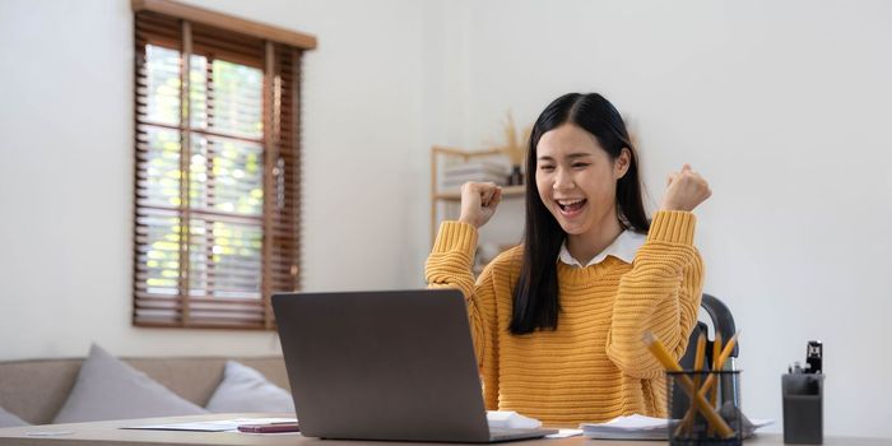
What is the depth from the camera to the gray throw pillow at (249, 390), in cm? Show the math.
Edge pixels: (205, 406), (294, 407)
True span across the view ≈ 31.4 cm
Span in the image = √((294 − 205)² + (407 − 406)²) = 89 px
Focal length ≈ 1210 px
Distance = focal length × true span ÷ span in the image = 1210 × 31.4 ÷ 89 = 426.9 cm
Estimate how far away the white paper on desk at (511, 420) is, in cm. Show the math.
Edge pixels: (487, 420), (541, 422)
True span across the view ≈ 7.3 cm
Span in the image = √((541 − 487)² + (422 − 420)²) = 54 px
Distance = focal length × true span ÷ span in the image = 1210 × 7.3 ÷ 54 = 163.6 cm
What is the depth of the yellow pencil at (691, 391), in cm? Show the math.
Edge pixels: (733, 338), (732, 436)
True span across the view ≈ 10.5 cm
Span in the image = √((733 − 732)² + (436 − 338)²) = 98 px
Distance = focal length × true span ÷ span in the image = 1210 × 10.5 ÷ 98 = 129.6 cm
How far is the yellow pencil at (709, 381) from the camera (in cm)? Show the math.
Edge pixels: (716, 338), (714, 435)
True span across the view ≈ 10.4 cm
Span in the image = √((716 − 714)² + (435 − 338)²) = 97 px
Distance = focal length × true span ÷ span in the image = 1210 × 10.4 ÷ 97 = 129.7 cm
